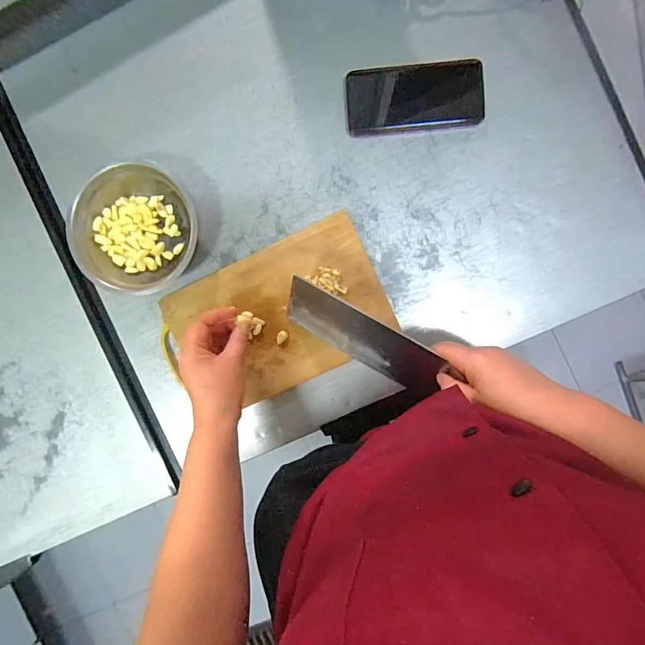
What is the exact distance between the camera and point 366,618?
0.20m

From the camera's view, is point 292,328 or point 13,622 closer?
point 292,328

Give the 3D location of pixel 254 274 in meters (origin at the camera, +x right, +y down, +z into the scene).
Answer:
(-0.090, -0.063, 0.536)

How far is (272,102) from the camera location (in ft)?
1.76

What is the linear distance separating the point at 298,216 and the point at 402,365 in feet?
0.78

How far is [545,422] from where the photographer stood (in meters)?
0.37

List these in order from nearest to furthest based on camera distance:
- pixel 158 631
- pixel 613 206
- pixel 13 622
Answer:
pixel 158 631, pixel 613 206, pixel 13 622

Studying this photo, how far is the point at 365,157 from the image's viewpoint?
0.53m

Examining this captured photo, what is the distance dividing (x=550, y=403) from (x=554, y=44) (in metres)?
0.45

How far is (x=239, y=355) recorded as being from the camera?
44.7cm

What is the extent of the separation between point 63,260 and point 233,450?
1.219 ft

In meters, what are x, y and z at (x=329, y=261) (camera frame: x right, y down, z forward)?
(0.009, -0.079, 0.523)

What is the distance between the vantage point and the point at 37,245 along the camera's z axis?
1.844 ft

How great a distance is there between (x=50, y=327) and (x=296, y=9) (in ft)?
1.78

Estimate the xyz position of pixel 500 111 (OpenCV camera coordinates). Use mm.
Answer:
(226, -268, 515)

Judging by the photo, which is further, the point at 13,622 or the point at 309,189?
the point at 13,622

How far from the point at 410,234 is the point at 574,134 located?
238mm

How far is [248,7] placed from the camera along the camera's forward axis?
539mm

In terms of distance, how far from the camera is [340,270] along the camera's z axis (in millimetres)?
522

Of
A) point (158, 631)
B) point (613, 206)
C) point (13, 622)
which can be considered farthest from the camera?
point (13, 622)

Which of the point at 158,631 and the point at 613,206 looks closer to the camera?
the point at 158,631

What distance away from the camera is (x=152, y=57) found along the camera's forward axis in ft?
1.81

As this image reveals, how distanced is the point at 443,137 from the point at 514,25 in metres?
0.15
